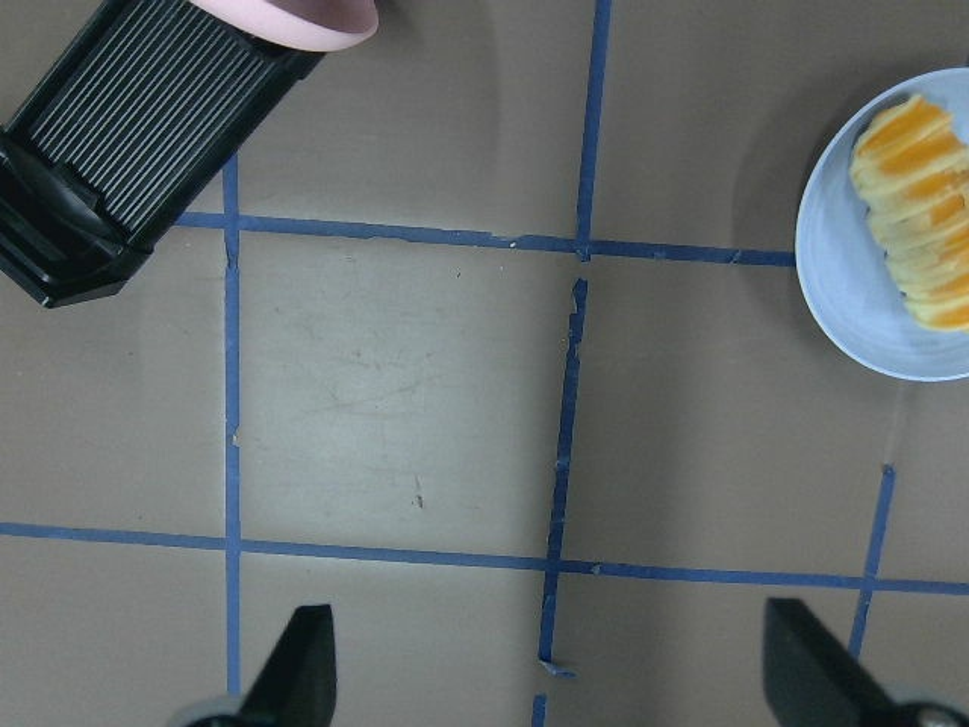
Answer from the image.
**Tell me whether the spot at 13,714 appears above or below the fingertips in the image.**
Below

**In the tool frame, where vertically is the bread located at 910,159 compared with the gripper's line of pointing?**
Up: 15.2 cm

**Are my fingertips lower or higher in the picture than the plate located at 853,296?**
Lower

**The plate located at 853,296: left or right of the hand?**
Right

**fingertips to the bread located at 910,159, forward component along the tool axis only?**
28.5 cm

